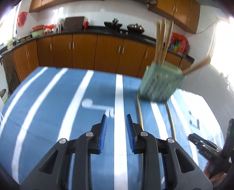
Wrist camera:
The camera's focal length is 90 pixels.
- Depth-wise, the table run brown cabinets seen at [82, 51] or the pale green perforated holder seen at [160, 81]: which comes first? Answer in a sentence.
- It looks like the pale green perforated holder is nearer.
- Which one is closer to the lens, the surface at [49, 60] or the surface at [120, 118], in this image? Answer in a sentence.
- The surface at [120, 118] is nearer.
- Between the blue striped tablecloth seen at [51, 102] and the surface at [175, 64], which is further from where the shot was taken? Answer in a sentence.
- The surface at [175, 64] lies farther out.
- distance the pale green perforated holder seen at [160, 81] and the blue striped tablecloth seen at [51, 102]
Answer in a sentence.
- It comes to 13.5 inches.
